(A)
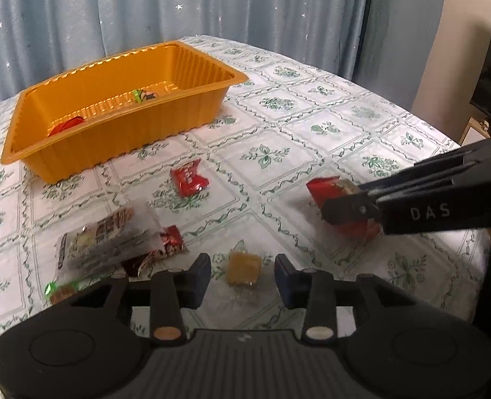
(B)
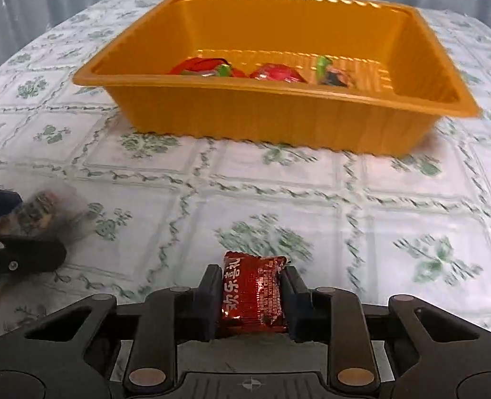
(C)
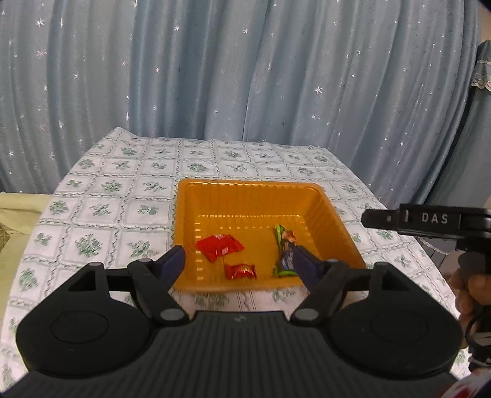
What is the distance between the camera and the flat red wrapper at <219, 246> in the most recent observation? 34.4 cm
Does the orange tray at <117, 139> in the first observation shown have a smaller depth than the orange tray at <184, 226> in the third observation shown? yes
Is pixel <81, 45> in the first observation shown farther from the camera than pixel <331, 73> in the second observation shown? yes
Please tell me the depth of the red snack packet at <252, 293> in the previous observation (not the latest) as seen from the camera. 12.8 cm
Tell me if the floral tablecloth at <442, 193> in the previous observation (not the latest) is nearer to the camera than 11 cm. no
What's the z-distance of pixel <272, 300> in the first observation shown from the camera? 16.0 cm
